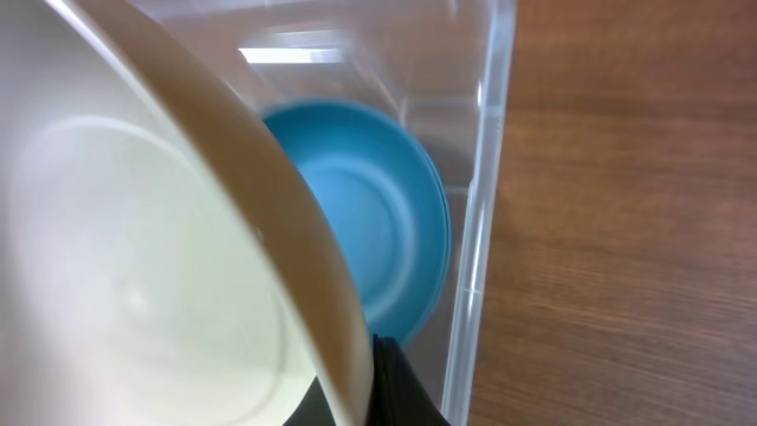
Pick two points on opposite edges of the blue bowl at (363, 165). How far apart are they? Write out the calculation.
True size ≈ 16.1 cm
Edge pixels: (327, 100), (432, 310)
Size in the image = sqrt((432 - 327)^2 + (310 - 100)^2) = 235 px
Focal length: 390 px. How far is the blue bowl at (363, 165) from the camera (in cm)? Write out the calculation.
Depth = focal length * true size / size in the image = 390 * 16.1 / 235 = 26.7 cm
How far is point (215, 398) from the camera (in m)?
0.130
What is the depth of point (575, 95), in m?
0.276
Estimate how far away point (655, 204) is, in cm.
25.4
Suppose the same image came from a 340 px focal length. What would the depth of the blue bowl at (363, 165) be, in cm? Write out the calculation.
Depth = focal length * true size / size in the image = 340 * 16.1 / 235 = 23.3 cm
